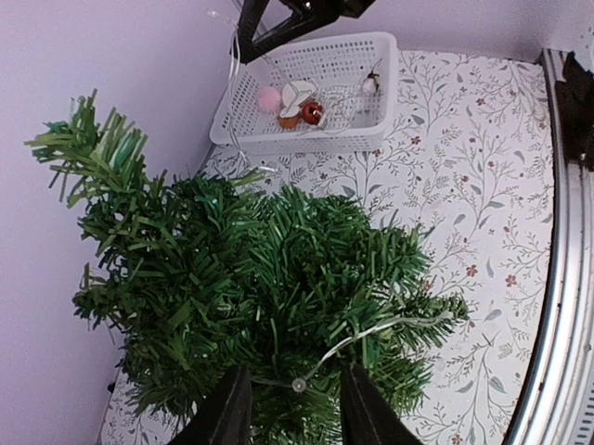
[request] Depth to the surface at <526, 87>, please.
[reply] around 47.6 cm
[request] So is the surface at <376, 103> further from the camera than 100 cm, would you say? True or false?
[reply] false
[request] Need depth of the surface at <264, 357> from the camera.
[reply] around 15.7 cm
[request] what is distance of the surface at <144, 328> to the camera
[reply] around 10.4 cm
